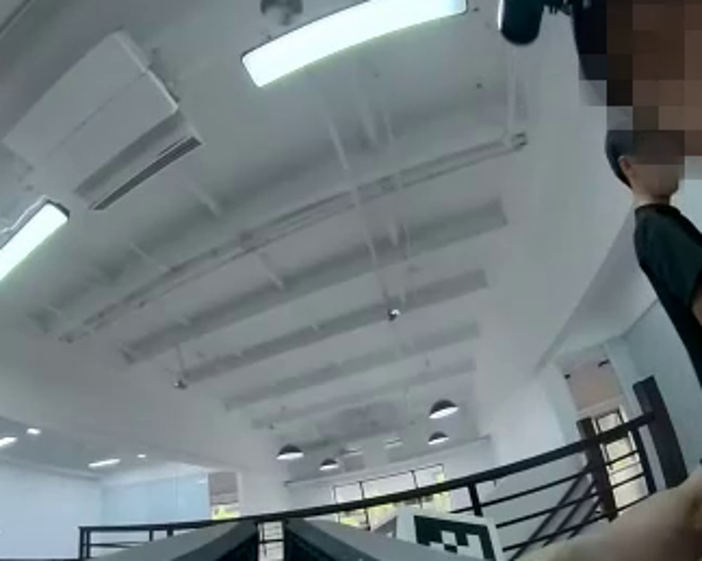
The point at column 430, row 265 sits 422 centimetres from the camera.
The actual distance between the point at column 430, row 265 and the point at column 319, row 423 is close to 379 centimetres.
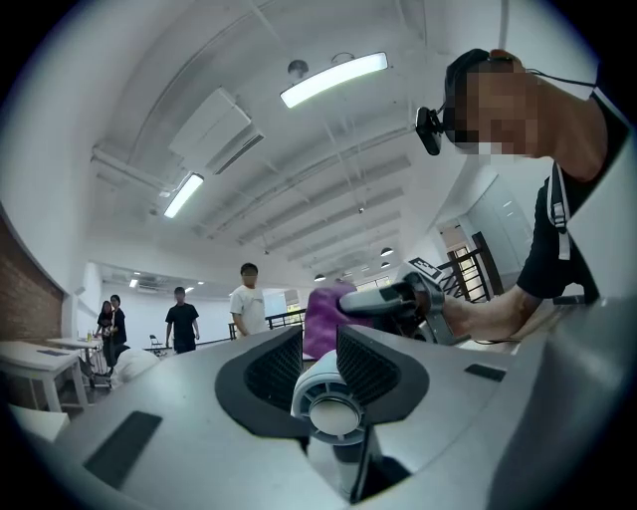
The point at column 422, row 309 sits 18 centimetres from the camera.
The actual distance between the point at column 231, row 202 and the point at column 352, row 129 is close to 275 centimetres.
